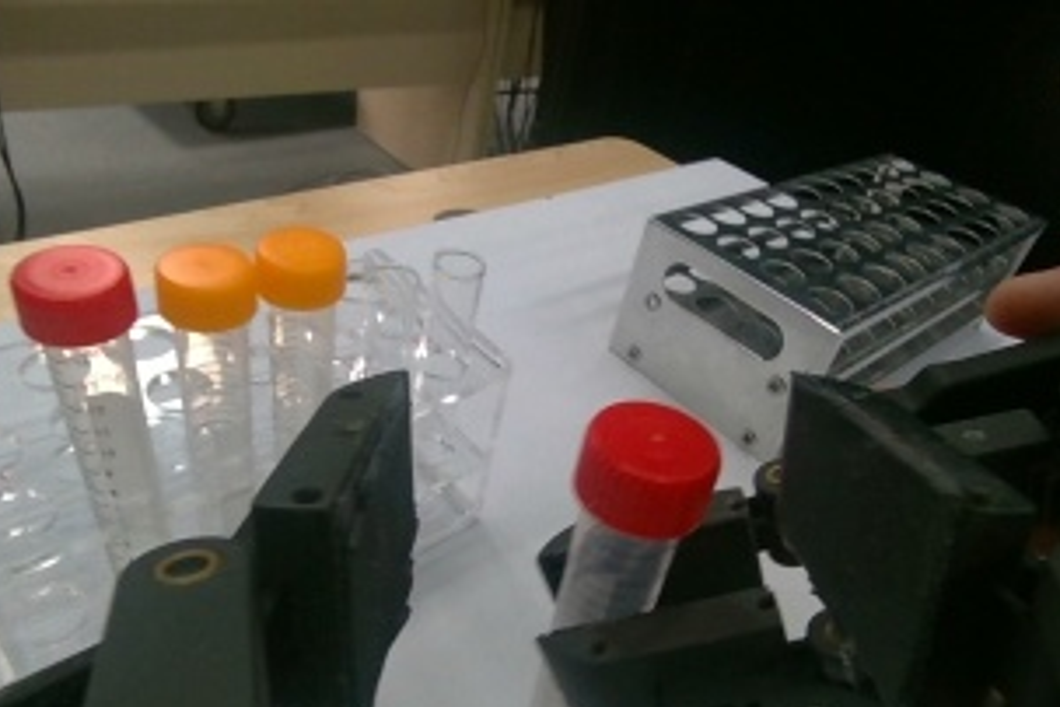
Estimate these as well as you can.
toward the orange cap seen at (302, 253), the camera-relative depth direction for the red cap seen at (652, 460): farther
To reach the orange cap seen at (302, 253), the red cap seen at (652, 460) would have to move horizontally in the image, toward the left.
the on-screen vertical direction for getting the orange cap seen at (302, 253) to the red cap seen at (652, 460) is down
